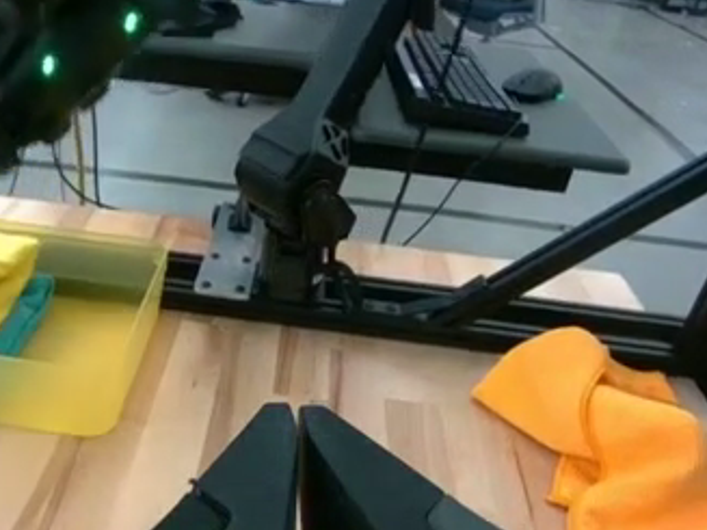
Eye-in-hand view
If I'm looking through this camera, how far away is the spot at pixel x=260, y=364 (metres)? 0.569m.
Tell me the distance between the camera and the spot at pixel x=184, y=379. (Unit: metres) 0.535m, roughly.
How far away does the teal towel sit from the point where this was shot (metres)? Roughly 0.538m from the viewpoint.
